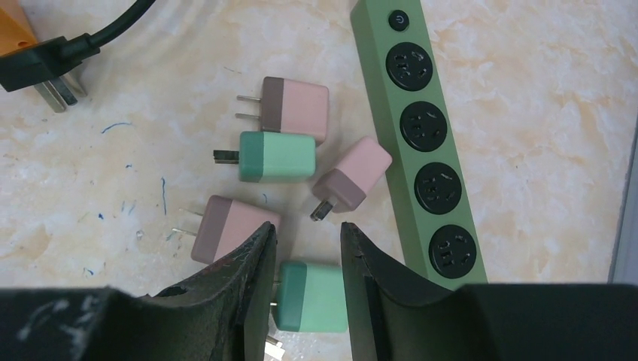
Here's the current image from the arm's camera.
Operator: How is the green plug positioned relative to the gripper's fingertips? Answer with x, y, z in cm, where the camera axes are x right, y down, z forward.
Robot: -2.1, -3.5, 4.2
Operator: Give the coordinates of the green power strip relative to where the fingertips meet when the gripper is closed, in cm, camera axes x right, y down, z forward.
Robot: 7.5, -4.8, 7.9
